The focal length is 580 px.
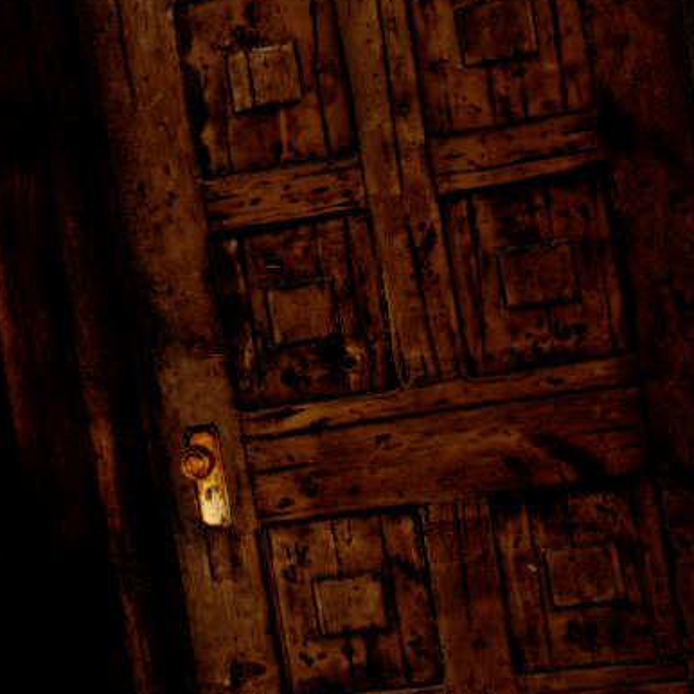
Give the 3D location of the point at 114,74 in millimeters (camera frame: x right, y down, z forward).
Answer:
(-389, -461, 950)

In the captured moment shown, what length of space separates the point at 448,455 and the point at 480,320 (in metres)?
0.23

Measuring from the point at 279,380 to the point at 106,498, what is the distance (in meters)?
0.30

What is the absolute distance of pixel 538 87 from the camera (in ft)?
2.87

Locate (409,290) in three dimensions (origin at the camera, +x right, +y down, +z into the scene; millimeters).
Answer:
(103, -95, 931)

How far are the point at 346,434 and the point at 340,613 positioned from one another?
0.30m

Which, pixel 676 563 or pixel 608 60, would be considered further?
pixel 676 563

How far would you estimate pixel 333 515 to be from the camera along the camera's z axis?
0.98 meters

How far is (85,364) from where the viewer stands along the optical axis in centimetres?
84

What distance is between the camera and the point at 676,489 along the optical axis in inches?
36.0

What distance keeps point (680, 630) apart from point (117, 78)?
1.29m

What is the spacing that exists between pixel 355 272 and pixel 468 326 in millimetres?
204

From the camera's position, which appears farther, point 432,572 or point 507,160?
point 432,572

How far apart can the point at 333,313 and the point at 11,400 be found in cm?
48

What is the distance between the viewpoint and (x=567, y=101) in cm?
87

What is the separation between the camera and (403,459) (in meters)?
0.96

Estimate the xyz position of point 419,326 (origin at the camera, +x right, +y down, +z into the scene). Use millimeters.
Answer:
(121, -37, 935)

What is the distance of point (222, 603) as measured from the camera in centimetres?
102

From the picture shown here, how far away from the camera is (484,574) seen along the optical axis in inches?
37.9

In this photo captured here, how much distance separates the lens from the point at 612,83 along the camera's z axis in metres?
0.86
